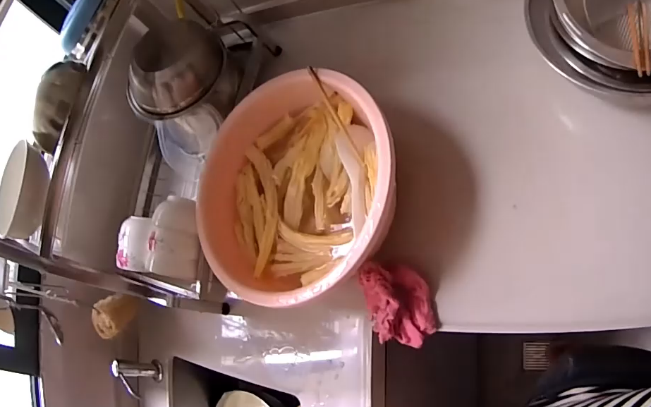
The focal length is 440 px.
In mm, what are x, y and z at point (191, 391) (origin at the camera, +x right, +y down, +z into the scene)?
(-334, 416, 890)

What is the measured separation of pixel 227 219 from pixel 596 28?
2.137ft

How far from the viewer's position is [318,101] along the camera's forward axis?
65.1 centimetres

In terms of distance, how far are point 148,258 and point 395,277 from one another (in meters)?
0.434

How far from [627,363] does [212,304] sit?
635 millimetres

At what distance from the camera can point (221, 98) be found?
31.11 inches

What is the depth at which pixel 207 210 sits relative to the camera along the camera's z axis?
0.670 metres

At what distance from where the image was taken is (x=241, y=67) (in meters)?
0.800

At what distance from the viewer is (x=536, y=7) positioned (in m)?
0.506

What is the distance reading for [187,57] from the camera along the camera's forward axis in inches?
29.71

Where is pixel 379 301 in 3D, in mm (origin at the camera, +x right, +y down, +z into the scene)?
(67, 130, 571)

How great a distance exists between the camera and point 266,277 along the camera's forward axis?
63.2 cm

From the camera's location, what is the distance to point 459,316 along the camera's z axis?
1.839 feet

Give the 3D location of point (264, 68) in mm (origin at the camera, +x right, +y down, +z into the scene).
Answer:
(-136, -267, 865)

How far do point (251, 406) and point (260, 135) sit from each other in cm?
57.3

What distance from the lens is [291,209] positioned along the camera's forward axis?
0.656m
